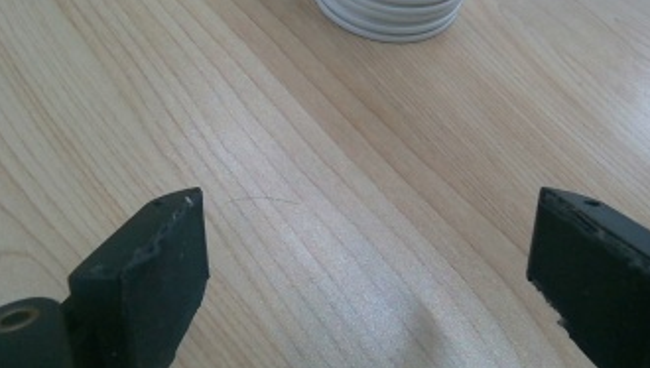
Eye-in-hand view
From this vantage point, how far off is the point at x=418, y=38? Around 193 mm.
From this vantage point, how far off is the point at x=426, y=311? Around 134 mm.
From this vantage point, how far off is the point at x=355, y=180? Around 156 mm.
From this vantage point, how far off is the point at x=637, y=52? Around 208 mm.
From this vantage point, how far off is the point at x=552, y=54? Around 201 mm.
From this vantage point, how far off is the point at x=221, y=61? Around 177 mm.
